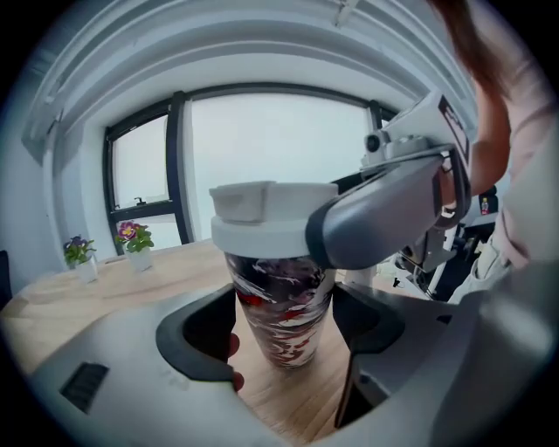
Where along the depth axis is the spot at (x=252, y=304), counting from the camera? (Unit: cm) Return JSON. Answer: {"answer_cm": 8.0}
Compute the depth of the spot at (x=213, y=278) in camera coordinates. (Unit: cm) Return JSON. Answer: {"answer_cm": 27.5}
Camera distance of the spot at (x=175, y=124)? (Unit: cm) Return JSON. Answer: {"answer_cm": 66.2}
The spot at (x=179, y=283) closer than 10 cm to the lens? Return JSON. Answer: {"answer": false}
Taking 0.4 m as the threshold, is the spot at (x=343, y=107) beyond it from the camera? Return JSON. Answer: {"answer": true}
